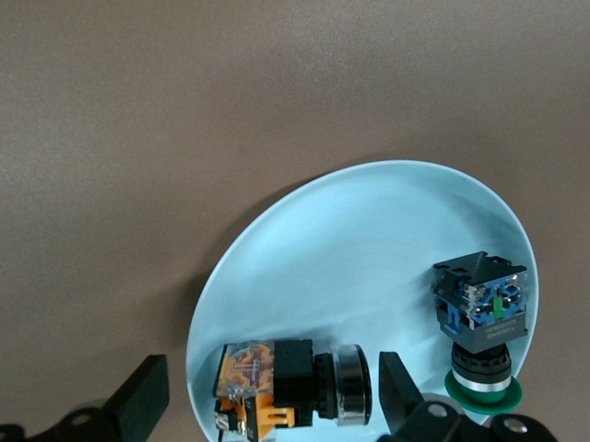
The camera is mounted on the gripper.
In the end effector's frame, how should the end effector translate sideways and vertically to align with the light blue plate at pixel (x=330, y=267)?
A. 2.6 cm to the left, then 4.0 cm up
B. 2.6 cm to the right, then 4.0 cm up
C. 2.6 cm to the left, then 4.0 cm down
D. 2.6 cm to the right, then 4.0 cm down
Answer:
B
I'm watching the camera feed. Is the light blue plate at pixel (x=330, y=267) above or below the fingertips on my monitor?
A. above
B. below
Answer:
A
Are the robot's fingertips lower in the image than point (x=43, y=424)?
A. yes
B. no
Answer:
B
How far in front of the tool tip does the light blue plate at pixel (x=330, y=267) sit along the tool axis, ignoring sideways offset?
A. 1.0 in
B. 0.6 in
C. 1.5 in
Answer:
B
